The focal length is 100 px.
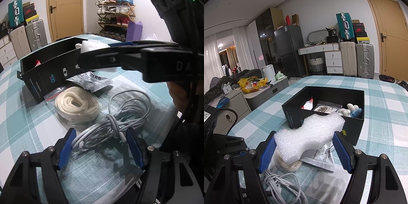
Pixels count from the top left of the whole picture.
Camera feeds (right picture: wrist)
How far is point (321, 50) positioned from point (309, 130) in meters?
2.045

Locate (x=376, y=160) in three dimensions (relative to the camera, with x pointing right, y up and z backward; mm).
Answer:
(64, -50, -56)

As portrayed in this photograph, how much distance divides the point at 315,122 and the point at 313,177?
0.351 feet

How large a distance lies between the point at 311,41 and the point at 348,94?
7.938ft

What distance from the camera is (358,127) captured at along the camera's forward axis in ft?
0.473

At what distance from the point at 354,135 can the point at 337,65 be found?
1.918 metres

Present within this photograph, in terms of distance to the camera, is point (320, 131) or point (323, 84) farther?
point (323, 84)

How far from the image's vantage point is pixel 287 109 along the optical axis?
0.708ft

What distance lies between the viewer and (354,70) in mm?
1652

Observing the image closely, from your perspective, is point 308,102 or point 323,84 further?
point 323,84

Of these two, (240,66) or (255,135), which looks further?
(240,66)

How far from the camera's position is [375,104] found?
0.272m

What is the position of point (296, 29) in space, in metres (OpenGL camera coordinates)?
(-0.248, 1.856, -1.956)

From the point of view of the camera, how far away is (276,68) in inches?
111.35

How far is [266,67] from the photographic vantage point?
1028mm

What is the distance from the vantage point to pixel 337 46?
1610mm

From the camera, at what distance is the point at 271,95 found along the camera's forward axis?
1023 mm
